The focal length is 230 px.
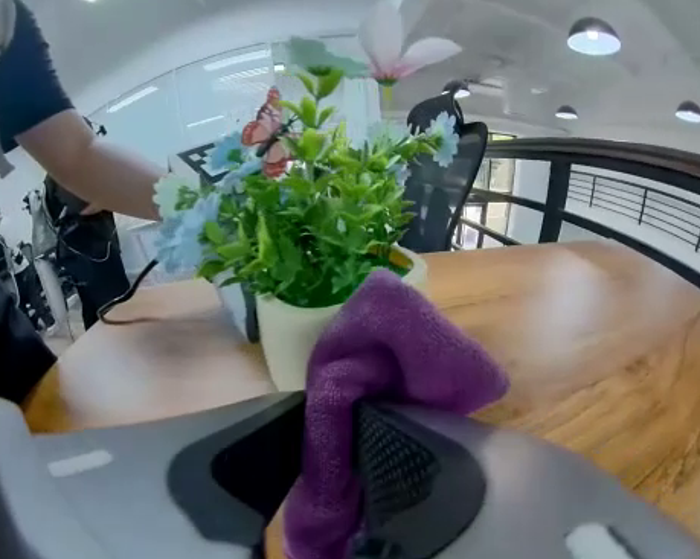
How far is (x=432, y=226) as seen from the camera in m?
0.852

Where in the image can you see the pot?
[282, 335]

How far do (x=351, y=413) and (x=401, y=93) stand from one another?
5379 mm

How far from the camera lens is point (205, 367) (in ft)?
0.556

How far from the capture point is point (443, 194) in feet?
2.555

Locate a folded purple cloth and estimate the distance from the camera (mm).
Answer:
(397, 344), 99 mm

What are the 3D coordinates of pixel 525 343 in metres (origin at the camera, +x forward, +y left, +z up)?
(0.167, -0.149, -0.054)

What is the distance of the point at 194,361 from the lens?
0.575ft

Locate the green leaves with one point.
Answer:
[305, 236]

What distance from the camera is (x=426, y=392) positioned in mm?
98

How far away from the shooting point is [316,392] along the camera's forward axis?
0.308 ft

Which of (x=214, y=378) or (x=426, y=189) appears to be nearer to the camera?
(x=214, y=378)

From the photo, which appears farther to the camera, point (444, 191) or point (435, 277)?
point (444, 191)

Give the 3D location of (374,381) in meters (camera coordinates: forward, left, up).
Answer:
(0.098, -0.011, -0.046)

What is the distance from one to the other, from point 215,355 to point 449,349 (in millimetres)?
191

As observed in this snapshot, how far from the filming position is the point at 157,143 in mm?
1934

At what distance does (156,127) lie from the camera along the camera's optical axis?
6.052 ft

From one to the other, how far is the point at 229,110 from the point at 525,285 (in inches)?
114.28

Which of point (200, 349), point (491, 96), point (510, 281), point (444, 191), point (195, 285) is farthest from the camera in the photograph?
point (491, 96)

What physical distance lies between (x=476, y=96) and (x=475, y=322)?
5545mm
